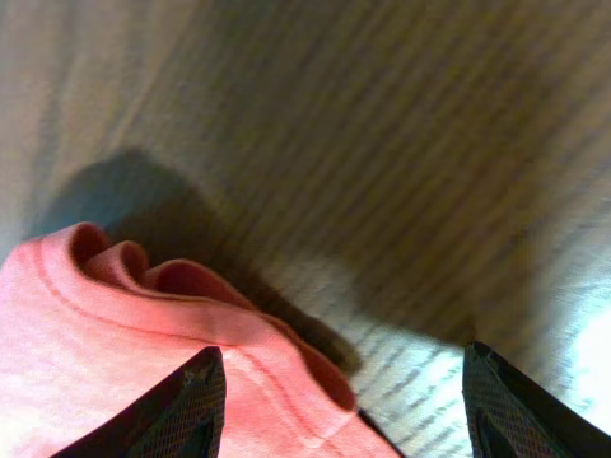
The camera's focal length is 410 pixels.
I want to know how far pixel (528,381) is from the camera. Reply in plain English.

Looking through the camera, pixel (528,381) is about 7.1 cm away.

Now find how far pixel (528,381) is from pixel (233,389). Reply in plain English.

Straight-line distance, pixel (233,389) to pixel (528,381): 7.2 cm.

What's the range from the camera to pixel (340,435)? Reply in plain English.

Looking through the camera, pixel (340,435) is about 10.7 cm away.

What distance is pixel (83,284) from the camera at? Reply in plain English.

From the lens, pixel (83,284) is about 10.9 cm away.

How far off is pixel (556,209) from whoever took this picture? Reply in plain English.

The depth at pixel (556,209) is 7.8 cm.

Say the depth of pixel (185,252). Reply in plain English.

The estimated depth of pixel (185,252) from the camera is 11.8 cm.

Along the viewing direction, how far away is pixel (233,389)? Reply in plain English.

The distance between the lens and pixel (233,389) is 10.9 cm.

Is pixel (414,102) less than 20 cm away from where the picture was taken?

yep

